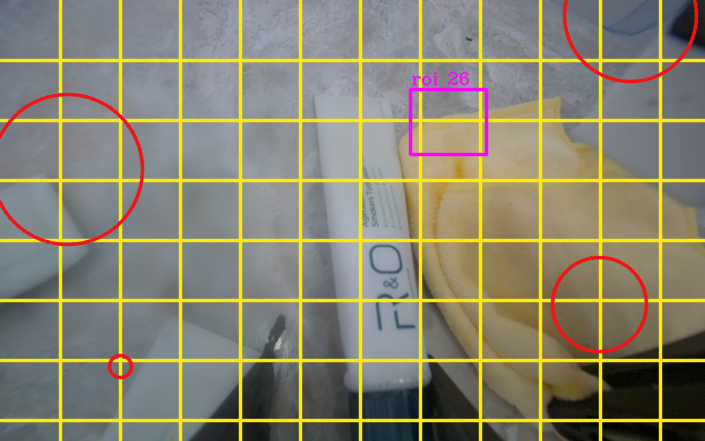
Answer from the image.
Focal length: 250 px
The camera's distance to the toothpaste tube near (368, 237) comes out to 103 millimetres.
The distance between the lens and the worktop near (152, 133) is 136 millimetres.
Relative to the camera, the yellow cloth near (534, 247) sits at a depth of 125 millimetres.
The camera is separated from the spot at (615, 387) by 88 millimetres.
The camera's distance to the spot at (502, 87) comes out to 189 millimetres.
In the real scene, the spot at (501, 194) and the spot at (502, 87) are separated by 111 millimetres, point to point.
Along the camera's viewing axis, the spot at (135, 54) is 154 millimetres out.
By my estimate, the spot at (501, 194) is 126 millimetres from the camera.
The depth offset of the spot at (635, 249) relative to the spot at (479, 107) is -38 millimetres.
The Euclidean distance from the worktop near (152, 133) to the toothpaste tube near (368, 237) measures 131 millimetres.
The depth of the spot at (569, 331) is 120 millimetres.
